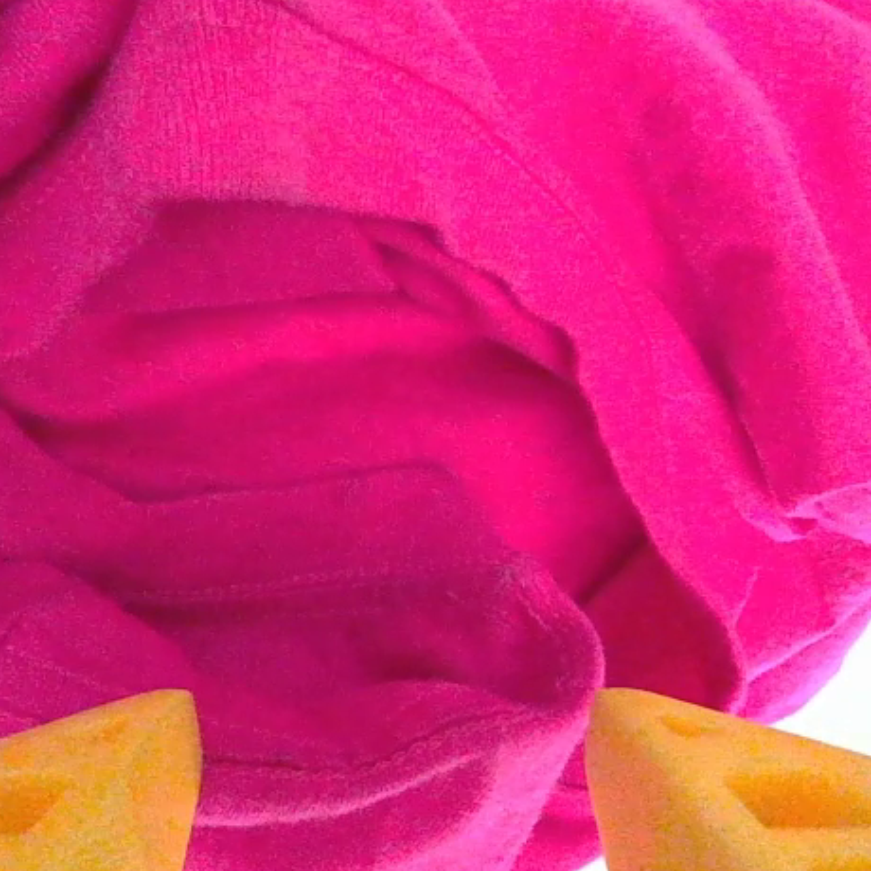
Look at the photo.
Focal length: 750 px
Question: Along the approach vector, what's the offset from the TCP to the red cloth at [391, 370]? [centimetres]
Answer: 6.6 centimetres

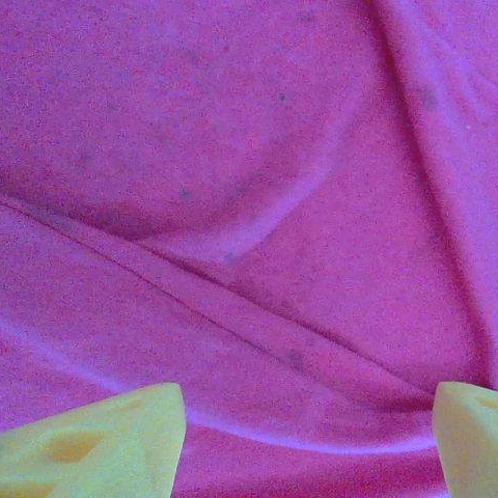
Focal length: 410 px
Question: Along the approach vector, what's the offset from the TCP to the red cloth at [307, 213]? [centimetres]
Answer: 9.9 centimetres

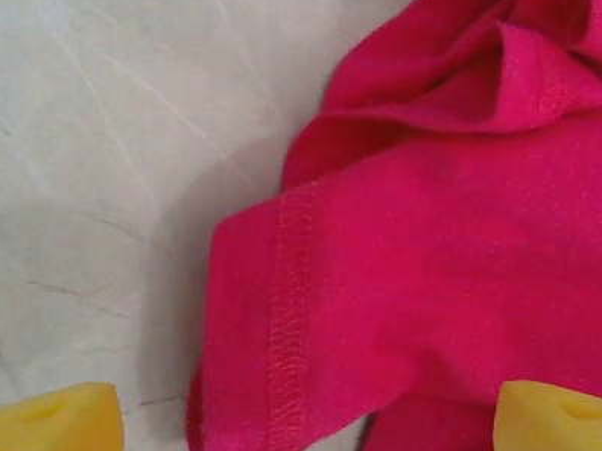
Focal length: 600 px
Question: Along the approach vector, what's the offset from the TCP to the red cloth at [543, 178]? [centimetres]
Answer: 6.1 centimetres

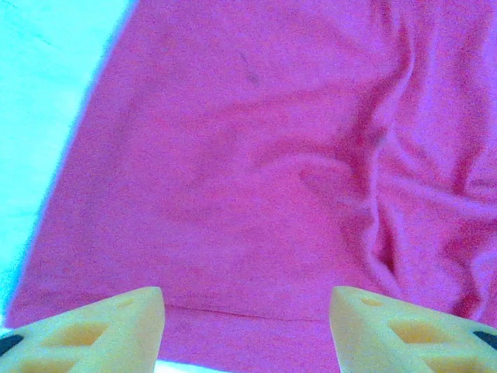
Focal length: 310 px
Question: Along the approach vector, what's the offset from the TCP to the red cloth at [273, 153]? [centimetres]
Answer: 12.7 centimetres

